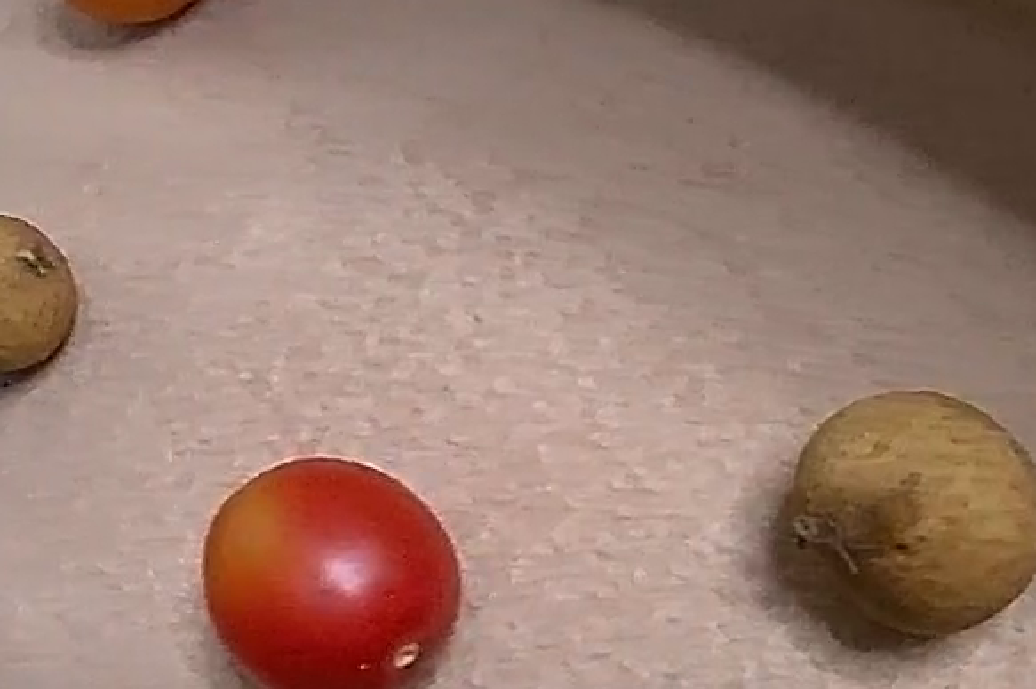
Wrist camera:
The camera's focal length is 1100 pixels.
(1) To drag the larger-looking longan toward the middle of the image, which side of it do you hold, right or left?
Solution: Left
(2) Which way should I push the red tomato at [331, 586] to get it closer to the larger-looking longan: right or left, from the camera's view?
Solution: Right
